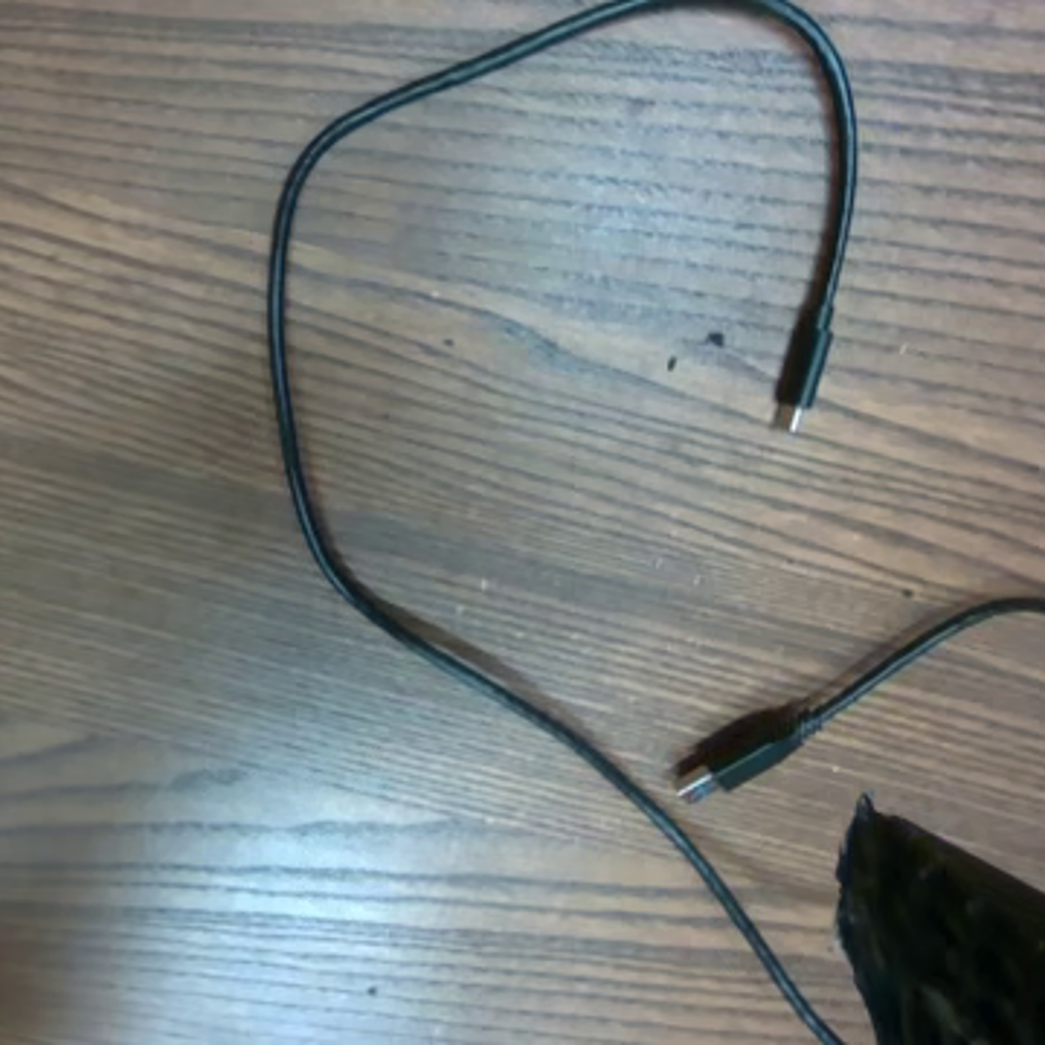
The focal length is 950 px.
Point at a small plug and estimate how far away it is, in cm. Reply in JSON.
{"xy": [747, 750], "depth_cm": 29.3}
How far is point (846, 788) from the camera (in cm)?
30.2
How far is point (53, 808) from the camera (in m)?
0.311
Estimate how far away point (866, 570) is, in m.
0.286
